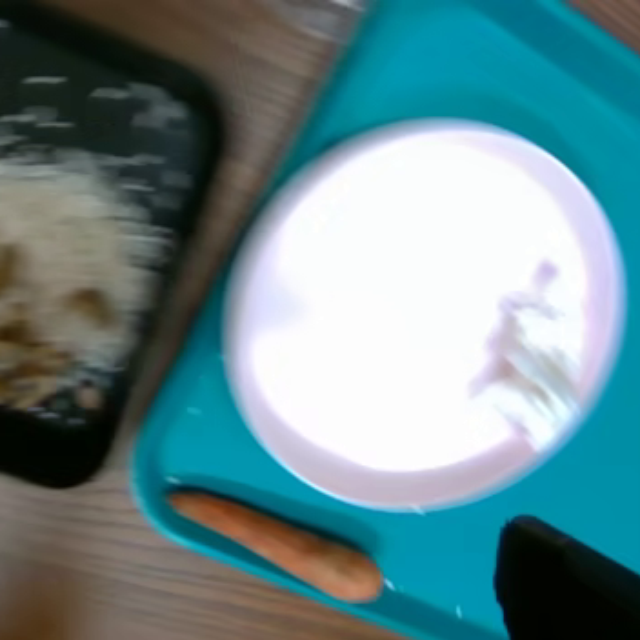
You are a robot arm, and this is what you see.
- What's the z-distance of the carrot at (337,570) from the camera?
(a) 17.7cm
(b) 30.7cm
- (b)
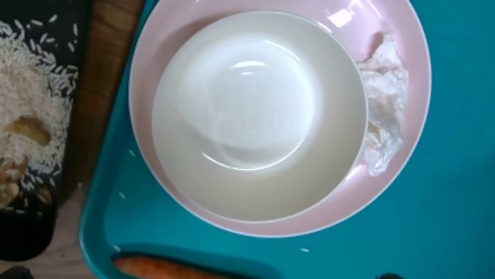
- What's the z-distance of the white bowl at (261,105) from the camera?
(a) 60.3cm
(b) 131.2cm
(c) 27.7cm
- (c)
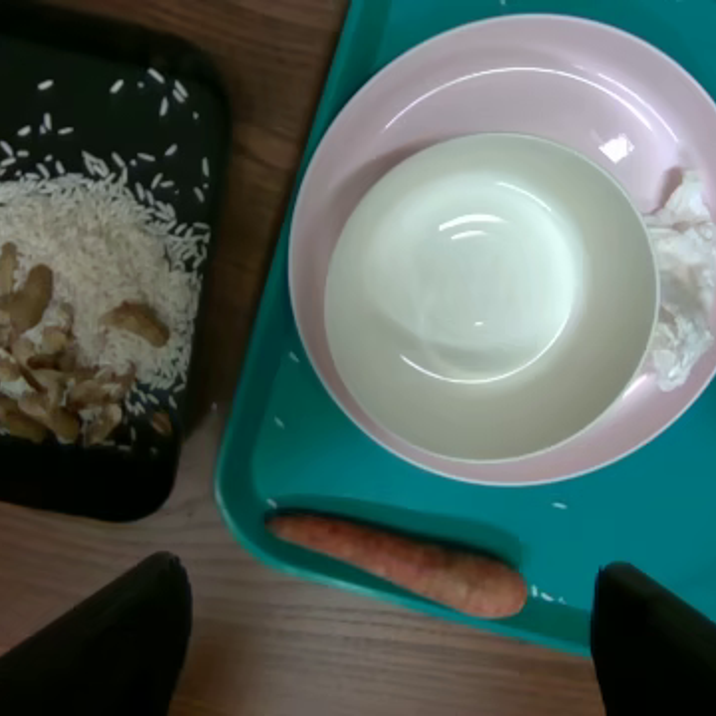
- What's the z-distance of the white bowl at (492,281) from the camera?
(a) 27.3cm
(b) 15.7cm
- (a)
